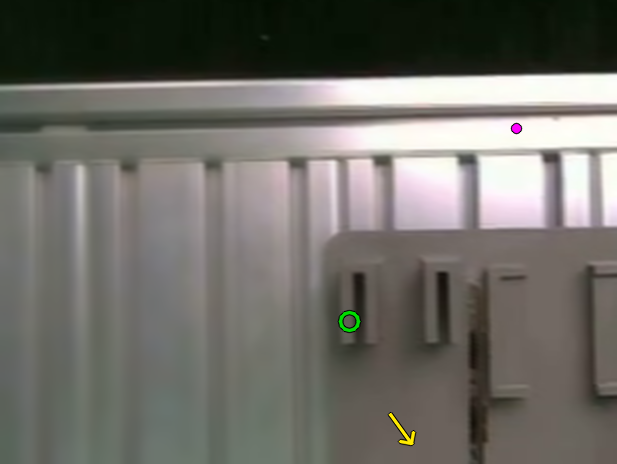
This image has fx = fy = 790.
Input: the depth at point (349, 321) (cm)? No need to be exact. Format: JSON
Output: {"answer_cm": 34}
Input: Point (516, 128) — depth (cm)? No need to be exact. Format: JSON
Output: {"answer_cm": 36}
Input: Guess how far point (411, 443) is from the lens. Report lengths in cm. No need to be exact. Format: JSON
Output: {"answer_cm": 35}
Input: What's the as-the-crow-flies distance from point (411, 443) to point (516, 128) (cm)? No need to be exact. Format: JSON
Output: {"answer_cm": 15}
